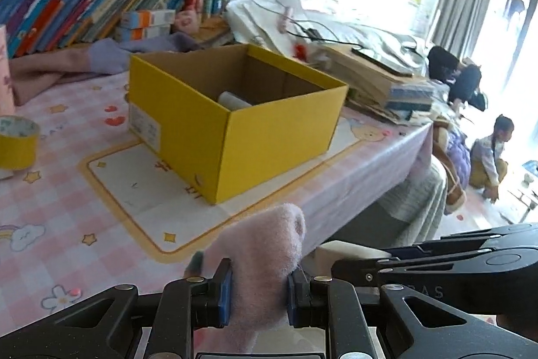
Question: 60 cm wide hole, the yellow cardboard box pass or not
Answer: yes

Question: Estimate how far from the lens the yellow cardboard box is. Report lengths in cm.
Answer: The depth is 32.8 cm.

